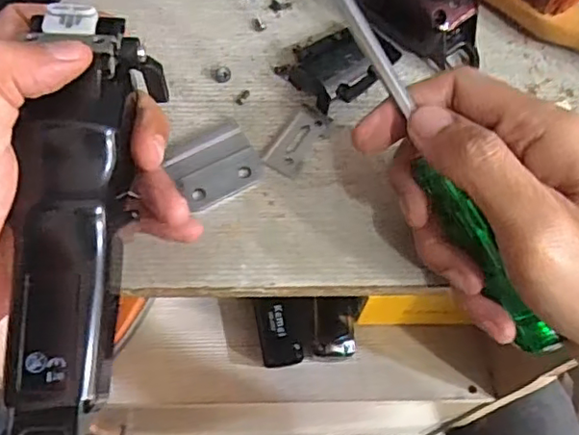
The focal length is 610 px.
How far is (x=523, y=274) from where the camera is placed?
0.681 ft

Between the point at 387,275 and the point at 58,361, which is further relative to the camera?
the point at 387,275

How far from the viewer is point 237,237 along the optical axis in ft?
0.91

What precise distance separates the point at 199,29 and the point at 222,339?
27.9 cm

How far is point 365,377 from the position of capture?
508mm

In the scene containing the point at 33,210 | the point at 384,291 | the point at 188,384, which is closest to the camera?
the point at 33,210

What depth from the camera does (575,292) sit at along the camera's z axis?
0.20 meters

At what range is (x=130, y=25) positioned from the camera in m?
0.33

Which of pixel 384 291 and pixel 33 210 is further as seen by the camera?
pixel 384 291

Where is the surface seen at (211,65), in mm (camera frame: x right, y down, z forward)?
(-41, -80, 320)

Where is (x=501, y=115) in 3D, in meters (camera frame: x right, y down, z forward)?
(0.077, -0.037, 0.223)

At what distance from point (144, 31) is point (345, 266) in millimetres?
168

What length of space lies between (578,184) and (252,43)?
188 millimetres

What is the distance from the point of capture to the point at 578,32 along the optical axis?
1.033ft

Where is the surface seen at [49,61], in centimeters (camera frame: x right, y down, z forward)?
(-8.2, -5.4, 21.0)

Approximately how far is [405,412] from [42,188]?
59.6 centimetres

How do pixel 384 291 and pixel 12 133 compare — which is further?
pixel 384 291

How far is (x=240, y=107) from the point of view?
0.31 m

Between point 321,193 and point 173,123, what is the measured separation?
0.08m

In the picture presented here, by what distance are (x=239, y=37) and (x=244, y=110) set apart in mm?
49

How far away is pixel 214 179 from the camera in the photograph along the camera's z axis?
28.7cm

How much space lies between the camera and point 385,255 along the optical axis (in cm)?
27.4

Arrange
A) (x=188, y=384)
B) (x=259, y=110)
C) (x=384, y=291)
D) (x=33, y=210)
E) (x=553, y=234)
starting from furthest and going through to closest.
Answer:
(x=188, y=384)
(x=259, y=110)
(x=384, y=291)
(x=33, y=210)
(x=553, y=234)
